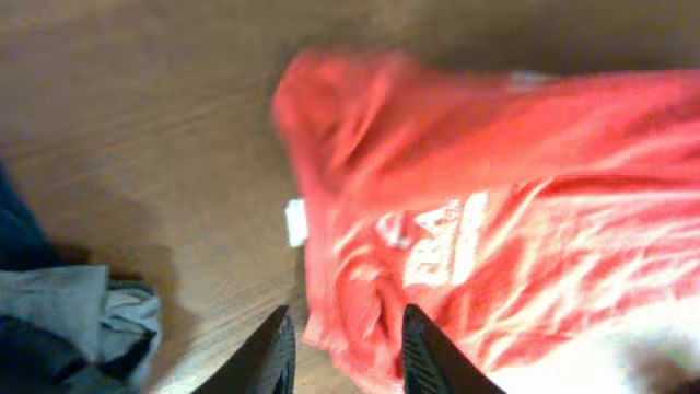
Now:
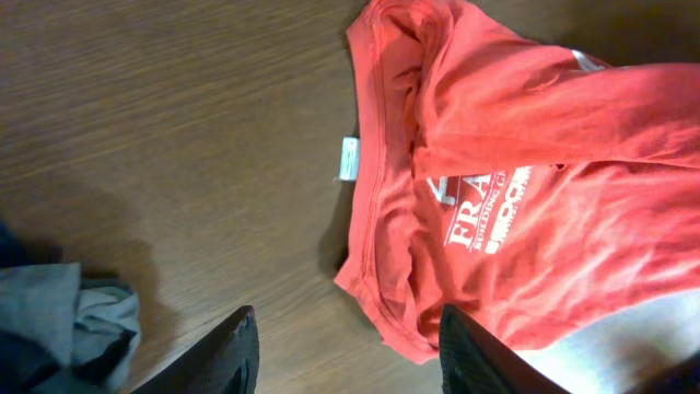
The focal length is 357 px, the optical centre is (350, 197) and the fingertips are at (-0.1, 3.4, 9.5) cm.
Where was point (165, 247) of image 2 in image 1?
[185, 252]
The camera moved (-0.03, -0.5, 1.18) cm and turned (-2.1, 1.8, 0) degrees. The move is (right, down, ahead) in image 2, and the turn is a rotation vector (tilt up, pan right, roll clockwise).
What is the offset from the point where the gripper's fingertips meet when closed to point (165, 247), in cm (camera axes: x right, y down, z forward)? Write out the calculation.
In image 1: (185, 252)
Lens distortion: small
Corrected for the turn = (185, 252) rotated by (2.1, -1.8, 0) degrees = (172, 239)
Parallax in y = 239 - 247 = -8 px, too small to triangulate
Depth ≈ 26.6 cm
Right of the camera = (x - centre x) × depth / focal length = (165 - 350) × 26.6 / 357 = -13.8 cm
Down from the camera = (y - centre y) × depth / focal length = (247 - 197) × 26.6 / 357 = 3.7 cm
Offset = (right, down, depth) - fingertips = (-13.8, 3.7, 26.6) - (-0.1, 3.4, 9.5) = (-13.7, 0.3, 17.1) cm
If I closed now, would that point be between the fingertips? no
